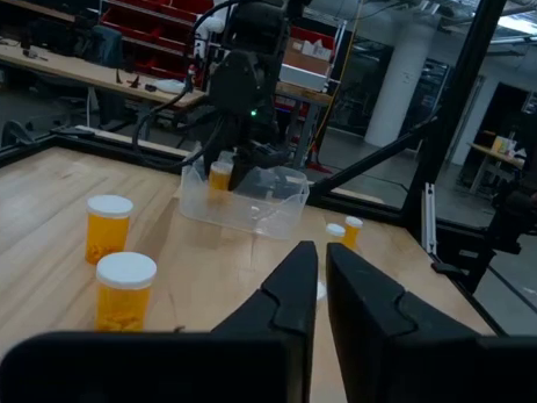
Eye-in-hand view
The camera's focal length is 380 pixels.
Query: How far do I shift left or right to line up with the white cap @ (x=128, y=268) in inches? No need to be exact. Use signs: + is right.
Result: -5
Query: According to the camera on the gripper, do we move up or down to point at the white cap @ (x=128, y=268)?
Result: down
Query: How far does the hand need to go straight ahead to be even with the white cap @ (x=128, y=268) in inches? No need to be exact.
Result: 6
